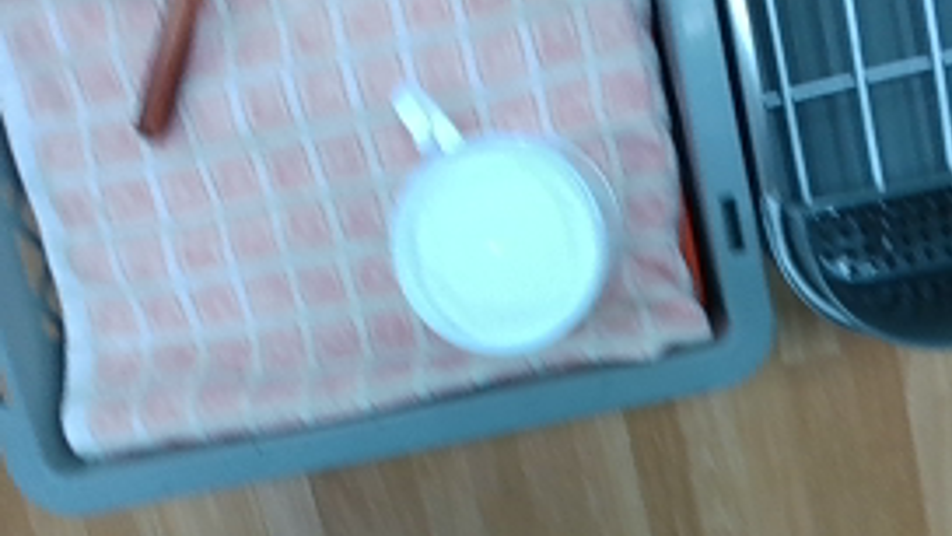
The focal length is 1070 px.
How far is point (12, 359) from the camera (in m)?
0.411
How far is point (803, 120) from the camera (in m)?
0.449
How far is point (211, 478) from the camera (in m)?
0.410
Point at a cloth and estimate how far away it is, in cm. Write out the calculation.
Location: (218, 260)
Endpoints: (28, 199), (655, 86)
Span in pixels = sqrt((655 - 28)^2 + (199 - 86)^2) = 637 px
Real span: about 24.6 cm
Depth = focal length * real span / span in pixels = 1070 * 24.6 / 637 = 41.3 cm
